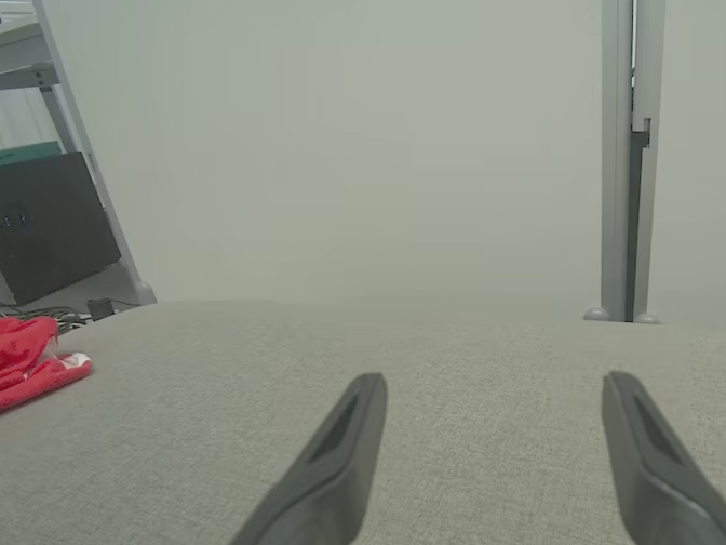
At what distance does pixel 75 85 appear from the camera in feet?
3.75

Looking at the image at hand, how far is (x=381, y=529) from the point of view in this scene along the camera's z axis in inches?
9.65

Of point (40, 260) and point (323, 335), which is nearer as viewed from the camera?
point (323, 335)

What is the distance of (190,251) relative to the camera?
1160 mm

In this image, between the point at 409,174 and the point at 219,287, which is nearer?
the point at 409,174

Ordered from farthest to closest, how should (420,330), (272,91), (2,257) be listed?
(2,257) → (272,91) → (420,330)

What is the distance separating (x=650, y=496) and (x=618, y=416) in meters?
0.02

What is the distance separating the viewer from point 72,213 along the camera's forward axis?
7.868ft

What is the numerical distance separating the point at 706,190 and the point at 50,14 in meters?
1.14

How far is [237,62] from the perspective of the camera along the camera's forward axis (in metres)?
0.94

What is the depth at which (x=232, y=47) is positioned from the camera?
93.8 centimetres

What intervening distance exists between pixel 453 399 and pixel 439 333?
0.394 ft

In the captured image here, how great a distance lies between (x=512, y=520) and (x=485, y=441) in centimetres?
6.2

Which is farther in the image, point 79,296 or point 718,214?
point 79,296

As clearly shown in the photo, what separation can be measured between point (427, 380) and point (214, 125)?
77.3cm

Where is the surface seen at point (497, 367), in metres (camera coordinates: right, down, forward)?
(0.094, 0.067, 0.371)

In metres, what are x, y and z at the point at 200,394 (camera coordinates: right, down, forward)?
(-0.118, 0.090, 0.416)

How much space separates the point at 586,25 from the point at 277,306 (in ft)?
1.65

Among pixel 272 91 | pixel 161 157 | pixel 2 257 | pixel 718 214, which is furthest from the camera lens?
pixel 2 257

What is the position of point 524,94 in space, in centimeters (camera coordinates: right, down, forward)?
(21.4, -23.9, 71.8)

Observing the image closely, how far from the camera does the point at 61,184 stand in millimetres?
2342

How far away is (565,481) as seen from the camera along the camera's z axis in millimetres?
244

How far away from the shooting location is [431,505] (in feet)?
0.82
